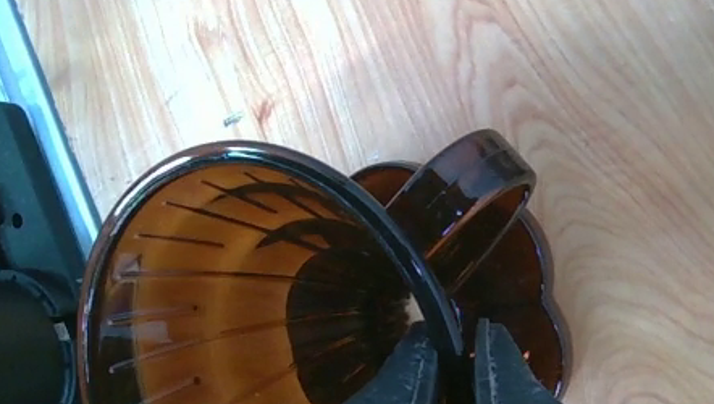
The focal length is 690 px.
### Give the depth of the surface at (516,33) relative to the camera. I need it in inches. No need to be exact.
8 in.

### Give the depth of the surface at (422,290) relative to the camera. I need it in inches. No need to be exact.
5 in.

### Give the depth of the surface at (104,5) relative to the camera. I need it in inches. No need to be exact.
11 in.

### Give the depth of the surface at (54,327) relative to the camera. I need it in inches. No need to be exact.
11 in.

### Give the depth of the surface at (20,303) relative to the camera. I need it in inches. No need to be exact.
11 in.

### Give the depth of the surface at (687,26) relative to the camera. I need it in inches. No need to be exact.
7 in.

